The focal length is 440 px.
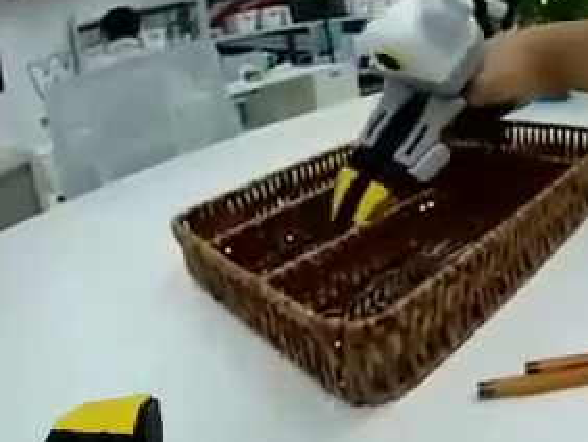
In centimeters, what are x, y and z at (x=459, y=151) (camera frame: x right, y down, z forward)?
(14.5, -6.1, 36.4)

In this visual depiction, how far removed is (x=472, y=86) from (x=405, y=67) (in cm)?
5.4

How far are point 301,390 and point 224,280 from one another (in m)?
0.096

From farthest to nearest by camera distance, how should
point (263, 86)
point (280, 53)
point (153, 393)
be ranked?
point (280, 53) > point (263, 86) > point (153, 393)

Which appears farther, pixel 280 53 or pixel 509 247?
pixel 280 53

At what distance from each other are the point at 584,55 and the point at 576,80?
23mm

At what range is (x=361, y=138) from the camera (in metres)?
0.346

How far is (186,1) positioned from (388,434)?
4598mm

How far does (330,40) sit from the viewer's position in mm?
4154

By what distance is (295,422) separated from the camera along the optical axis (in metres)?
0.199

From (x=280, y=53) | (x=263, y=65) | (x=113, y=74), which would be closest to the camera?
(x=113, y=74)

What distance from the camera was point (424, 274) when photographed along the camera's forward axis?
27.9 centimetres

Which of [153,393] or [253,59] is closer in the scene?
[153,393]

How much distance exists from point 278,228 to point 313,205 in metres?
0.037

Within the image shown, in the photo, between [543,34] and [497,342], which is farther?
[543,34]

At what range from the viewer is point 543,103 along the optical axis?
2.323ft

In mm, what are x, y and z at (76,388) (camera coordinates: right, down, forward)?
(-152, 110, 254)

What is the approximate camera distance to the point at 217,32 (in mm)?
4059

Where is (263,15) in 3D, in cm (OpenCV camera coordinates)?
(-38.3, -199.7, 403.2)

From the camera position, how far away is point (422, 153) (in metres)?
0.312

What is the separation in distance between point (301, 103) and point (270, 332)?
9.011 feet

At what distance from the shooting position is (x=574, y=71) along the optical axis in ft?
0.852

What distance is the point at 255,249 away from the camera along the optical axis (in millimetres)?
334
